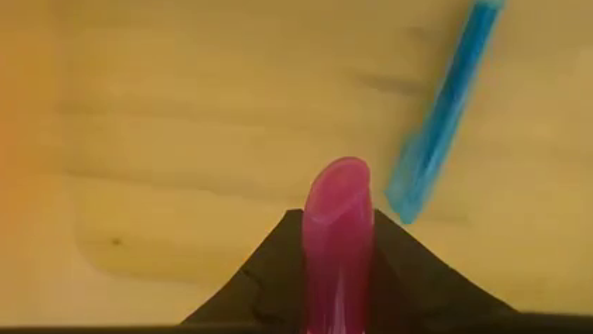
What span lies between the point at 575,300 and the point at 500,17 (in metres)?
0.12

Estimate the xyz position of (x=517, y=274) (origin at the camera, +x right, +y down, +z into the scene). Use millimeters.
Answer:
(92, 44, 192)

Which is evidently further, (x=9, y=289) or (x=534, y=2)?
(x=9, y=289)

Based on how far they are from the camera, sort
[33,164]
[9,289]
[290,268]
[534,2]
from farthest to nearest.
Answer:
[9,289] > [33,164] > [534,2] > [290,268]

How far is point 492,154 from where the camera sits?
176 mm

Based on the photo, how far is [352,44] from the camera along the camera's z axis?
164 mm

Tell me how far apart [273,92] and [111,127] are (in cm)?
6.6

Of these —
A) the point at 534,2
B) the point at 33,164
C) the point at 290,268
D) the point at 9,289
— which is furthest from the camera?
the point at 9,289

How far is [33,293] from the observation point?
0.20 m

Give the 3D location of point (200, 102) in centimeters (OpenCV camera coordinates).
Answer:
(-3.7, -2.5, 17.2)

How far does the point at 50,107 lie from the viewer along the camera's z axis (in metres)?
0.17

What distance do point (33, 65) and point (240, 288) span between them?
14.8cm

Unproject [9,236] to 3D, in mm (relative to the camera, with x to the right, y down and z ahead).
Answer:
(-125, 30, 194)

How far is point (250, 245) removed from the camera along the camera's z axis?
192mm

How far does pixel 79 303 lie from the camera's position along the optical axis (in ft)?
0.67

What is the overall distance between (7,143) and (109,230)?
0.05 meters

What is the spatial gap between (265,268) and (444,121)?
11.1 centimetres

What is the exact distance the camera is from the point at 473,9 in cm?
15.5

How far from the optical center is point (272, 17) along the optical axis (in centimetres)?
16.1

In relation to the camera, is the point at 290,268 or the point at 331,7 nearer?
the point at 290,268

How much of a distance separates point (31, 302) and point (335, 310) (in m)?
0.18

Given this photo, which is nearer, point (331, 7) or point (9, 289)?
point (331, 7)

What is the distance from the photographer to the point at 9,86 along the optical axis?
0.17 metres
